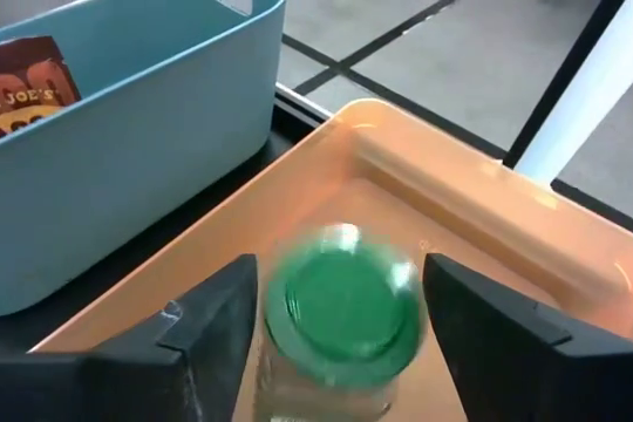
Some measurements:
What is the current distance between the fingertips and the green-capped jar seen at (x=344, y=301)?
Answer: Estimated at 0.5 in.
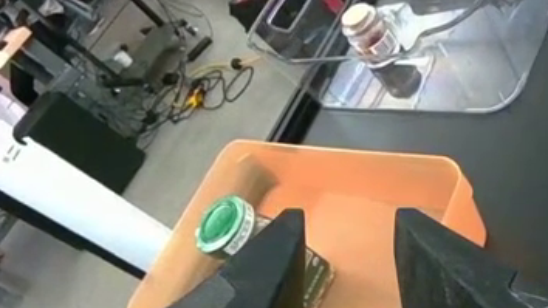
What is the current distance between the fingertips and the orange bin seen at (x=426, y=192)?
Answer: Estimated at 10.2 in.
